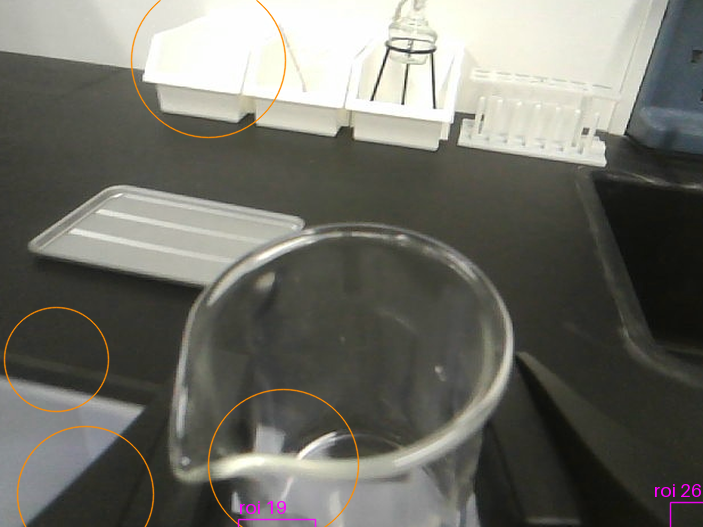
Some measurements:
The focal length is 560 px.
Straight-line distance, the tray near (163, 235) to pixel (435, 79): 52.9 centimetres.
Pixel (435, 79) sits 90.1 centimetres from the camera.
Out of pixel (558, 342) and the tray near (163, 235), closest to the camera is pixel (558, 342).
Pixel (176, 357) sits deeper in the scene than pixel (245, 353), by 33.3 centimetres.
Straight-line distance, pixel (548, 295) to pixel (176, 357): 34.8 centimetres.
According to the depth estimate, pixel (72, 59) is 112.5 centimetres from the camera.
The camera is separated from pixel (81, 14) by 107.1 centimetres.
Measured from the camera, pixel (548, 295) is 55.2 centimetres away.
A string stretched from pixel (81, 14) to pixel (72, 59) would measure 9.7 centimetres.
